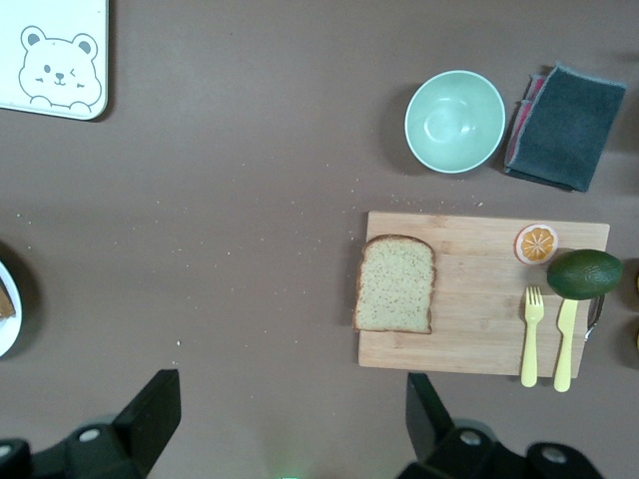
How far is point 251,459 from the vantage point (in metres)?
0.653

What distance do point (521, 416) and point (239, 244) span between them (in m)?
0.516

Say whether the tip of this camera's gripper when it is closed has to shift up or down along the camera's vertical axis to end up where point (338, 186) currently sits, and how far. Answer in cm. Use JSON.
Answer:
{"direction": "up", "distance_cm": 13.7}

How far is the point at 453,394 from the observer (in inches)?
23.76

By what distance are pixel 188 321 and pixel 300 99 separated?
14.70 inches

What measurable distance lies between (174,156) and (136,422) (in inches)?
19.22

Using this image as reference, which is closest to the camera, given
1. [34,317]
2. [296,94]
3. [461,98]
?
[461,98]

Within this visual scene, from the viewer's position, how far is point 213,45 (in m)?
0.508

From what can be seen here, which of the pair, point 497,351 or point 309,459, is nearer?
point 497,351

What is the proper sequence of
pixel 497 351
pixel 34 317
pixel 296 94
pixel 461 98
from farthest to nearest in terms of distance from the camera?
pixel 34 317 → pixel 497 351 → pixel 296 94 → pixel 461 98

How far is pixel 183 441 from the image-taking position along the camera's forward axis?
25.70 inches

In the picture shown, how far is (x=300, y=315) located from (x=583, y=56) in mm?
516

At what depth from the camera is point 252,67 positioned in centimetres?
51.2

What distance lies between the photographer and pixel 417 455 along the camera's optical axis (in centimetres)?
13.1

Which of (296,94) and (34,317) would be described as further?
(34,317)

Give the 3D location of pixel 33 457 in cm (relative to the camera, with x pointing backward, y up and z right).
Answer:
(-10.5, -5.9, -7.9)

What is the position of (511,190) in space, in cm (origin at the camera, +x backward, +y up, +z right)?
(-52.9, 7.0, 26.1)

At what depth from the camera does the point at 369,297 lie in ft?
1.782

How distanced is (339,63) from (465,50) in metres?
0.162

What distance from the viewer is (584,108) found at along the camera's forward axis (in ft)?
1.596

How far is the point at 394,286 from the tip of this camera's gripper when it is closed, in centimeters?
39.0

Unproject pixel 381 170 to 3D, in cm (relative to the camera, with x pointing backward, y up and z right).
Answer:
(-53.4, 9.8, 8.3)

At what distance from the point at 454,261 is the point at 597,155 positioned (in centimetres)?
22.7

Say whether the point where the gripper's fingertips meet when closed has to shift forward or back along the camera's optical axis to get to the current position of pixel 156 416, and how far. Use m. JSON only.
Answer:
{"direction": "back", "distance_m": 0.036}

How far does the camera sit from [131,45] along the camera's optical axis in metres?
0.514

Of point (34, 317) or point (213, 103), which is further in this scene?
point (34, 317)

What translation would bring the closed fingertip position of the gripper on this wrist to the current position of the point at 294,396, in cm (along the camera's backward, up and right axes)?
(-45.7, -19.1, -3.4)
